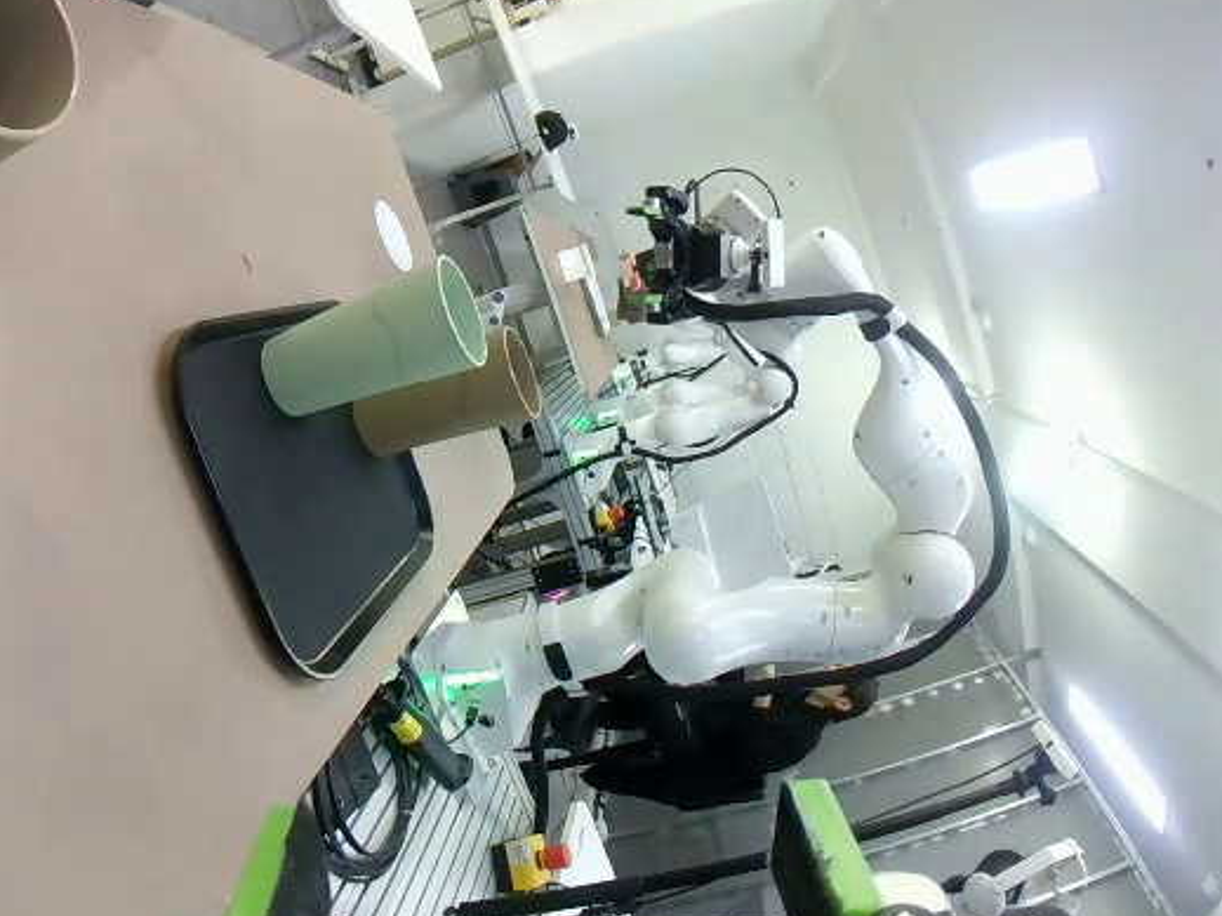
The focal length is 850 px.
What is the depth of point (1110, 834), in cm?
270.0
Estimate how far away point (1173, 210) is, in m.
1.756
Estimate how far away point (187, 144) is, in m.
0.596
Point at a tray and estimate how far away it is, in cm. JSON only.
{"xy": [326, 523], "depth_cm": 66.4}
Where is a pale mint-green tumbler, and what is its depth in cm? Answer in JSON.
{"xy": [410, 330], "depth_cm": 58.2}
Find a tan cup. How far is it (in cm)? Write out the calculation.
Position in the image: (500, 394)
Edges: (367, 449), (532, 367)
Apparent size = sqrt((532 - 367)**2 + (449 - 367)**2) = 184 px
Actual size ~ 16.9 cm
Distance from the camera = focal length * actual size / apparent size = 850 * 16.9 / 184 = 78.1 cm
